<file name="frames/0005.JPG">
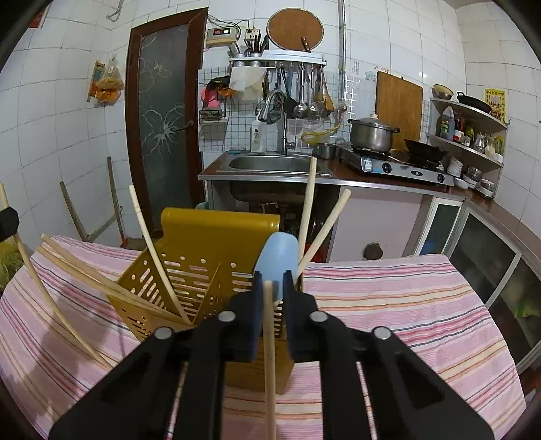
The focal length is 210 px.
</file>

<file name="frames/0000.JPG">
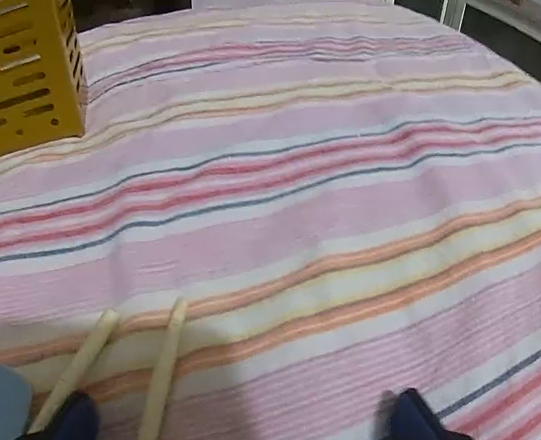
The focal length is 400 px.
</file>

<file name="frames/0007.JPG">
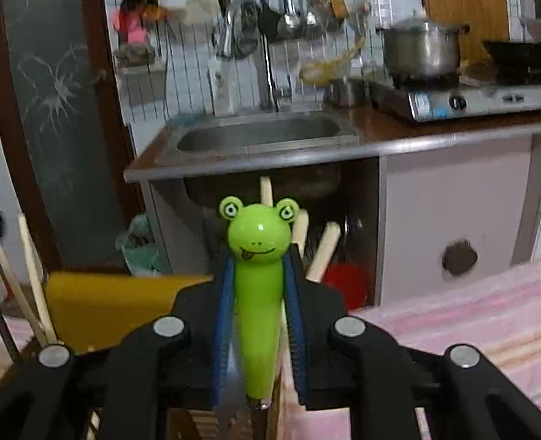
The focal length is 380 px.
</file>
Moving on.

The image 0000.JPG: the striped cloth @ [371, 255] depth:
149 mm
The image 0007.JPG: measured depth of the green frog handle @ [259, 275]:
118 mm
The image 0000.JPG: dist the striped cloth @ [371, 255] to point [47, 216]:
138 mm
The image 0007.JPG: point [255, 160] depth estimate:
839 mm
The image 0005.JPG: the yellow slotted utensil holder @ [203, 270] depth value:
186 mm
